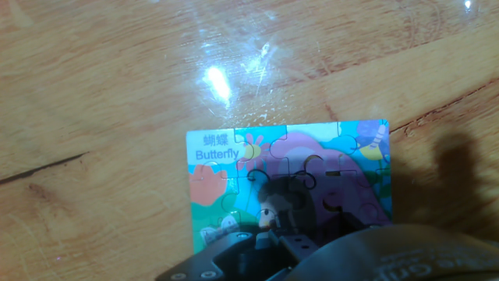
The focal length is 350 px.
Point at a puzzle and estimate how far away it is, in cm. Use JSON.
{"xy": [277, 176], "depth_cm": 21.2}
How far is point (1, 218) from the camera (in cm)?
21.6
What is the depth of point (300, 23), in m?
0.210
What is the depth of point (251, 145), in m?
0.211
